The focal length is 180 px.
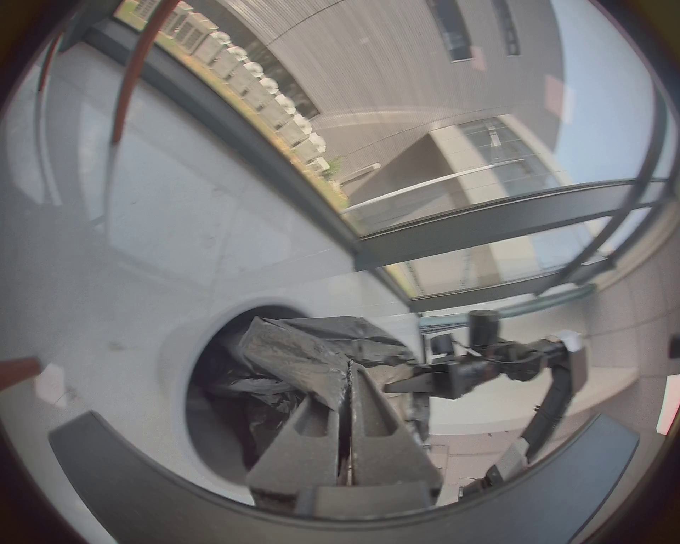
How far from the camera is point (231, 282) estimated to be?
14.68 inches

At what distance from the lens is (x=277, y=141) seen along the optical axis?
479mm

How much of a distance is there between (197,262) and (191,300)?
0.08 meters

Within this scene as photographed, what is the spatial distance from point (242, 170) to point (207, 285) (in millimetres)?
331

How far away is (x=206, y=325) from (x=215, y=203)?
270 mm

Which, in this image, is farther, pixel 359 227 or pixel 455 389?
pixel 359 227

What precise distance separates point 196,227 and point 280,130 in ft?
1.25

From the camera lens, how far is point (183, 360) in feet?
0.80

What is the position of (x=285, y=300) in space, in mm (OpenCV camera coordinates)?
(-155, 81, 505)

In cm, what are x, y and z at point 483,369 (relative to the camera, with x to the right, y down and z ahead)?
(22.7, 15.5, 22.3)

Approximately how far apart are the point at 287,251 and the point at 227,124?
0.40m

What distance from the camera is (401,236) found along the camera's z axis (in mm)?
867

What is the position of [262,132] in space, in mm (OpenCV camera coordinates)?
(-234, -420, 443)

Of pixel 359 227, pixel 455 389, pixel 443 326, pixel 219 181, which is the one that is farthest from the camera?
pixel 443 326

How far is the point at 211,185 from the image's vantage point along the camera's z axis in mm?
352

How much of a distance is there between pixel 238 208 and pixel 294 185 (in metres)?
0.21

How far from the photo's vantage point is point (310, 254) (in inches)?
25.58

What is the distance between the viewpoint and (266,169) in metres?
0.48

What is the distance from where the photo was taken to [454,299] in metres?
1.86

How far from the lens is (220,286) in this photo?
0.35 m

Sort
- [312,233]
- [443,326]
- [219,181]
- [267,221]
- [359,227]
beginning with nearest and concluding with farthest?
[219,181]
[267,221]
[312,233]
[359,227]
[443,326]

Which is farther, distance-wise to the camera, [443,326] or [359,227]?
[443,326]

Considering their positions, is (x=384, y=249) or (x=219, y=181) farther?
(x=384, y=249)
